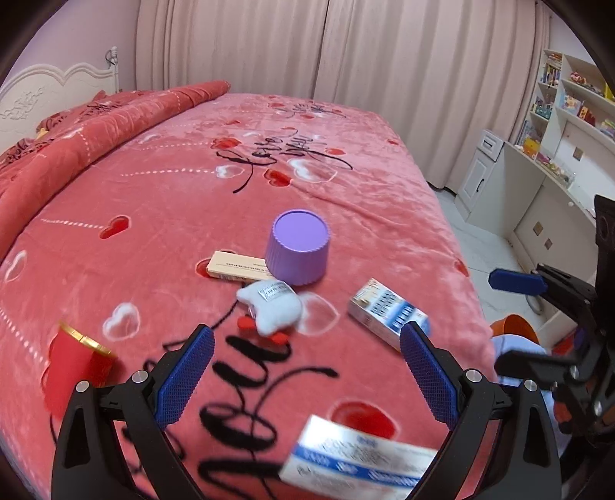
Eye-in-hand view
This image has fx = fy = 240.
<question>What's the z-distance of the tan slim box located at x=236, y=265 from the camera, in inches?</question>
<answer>~9.3 inches.</answer>
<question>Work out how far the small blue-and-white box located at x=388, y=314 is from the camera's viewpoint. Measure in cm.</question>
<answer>~20.0 centimetres.</answer>
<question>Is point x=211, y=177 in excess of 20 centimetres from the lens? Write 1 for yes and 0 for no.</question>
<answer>1</answer>
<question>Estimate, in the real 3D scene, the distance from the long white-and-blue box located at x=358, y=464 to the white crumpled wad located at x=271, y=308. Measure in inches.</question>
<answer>~5.6 inches.</answer>
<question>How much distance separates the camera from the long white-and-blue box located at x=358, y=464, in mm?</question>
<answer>~119 millimetres.</answer>
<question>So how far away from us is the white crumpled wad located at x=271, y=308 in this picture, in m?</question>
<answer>~0.193 metres.</answer>
